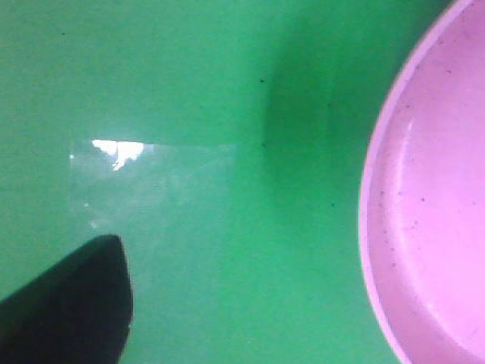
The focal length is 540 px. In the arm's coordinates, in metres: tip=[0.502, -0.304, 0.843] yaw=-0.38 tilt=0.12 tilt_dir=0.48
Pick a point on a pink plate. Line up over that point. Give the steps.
Pink plate: at (466, 169)
Going straight down, the gripper lands at: (311, 170)
Error right in the image ≈ 0.054 m
Error up in the image ≈ 0.002 m
Image right, in the arm's axes = (cos(yaw), sin(yaw)) = (cos(-0.38), sin(-0.38)) = (0.929, -0.371)
Image up, in the arm's axes = (-sin(yaw), cos(yaw)) = (0.371, 0.929)
Move = error right × image right + error up × image up = 0.054 × (0.929, -0.371) + 0.002 × (0.371, 0.929) = (0.051, -0.018) m
Target = tip + move = (0.502, -0.304) + (0.051, -0.018) = (0.553, -0.322) m
Length of the move = √(0.051² + (-0.018)²) = 0.054 m
Already lined up (within 0.02 m)? 0.054 ≥ 0.02, so no
